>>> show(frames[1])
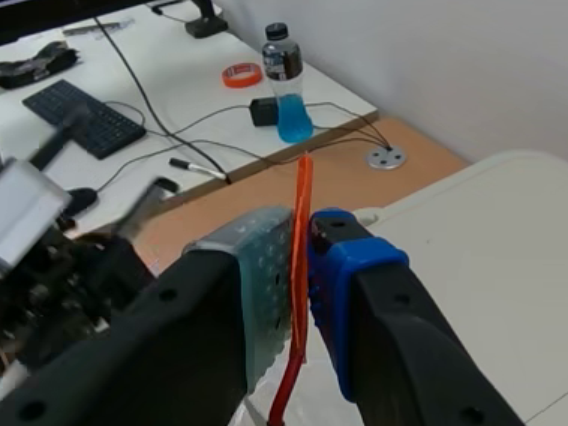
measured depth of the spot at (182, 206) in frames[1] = 42.3 inches
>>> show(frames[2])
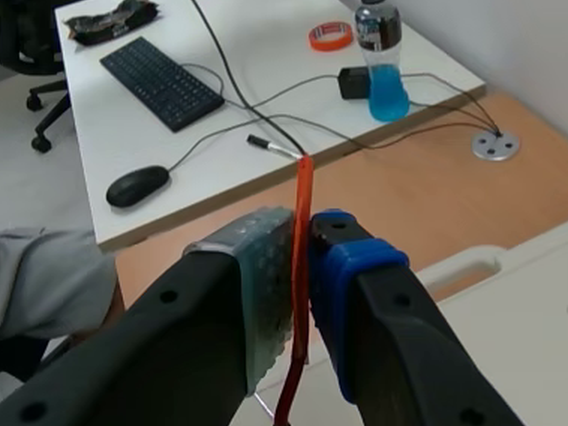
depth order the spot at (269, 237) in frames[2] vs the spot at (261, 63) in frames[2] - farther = the spot at (261, 63) in frames[2]
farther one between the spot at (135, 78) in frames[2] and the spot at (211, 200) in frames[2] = the spot at (135, 78) in frames[2]
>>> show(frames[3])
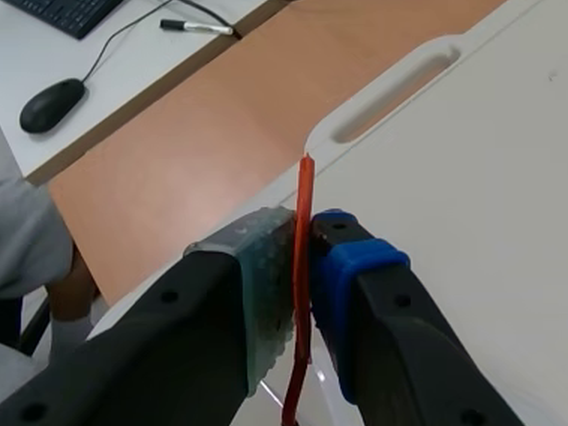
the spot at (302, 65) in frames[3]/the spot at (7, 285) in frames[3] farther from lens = the spot at (7, 285) in frames[3]
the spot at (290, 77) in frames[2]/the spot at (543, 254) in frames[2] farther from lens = the spot at (290, 77) in frames[2]
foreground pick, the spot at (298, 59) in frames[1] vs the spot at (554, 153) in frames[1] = the spot at (554, 153) in frames[1]
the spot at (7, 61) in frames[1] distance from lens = 67.9 inches
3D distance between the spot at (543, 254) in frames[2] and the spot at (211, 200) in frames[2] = 23.6 inches
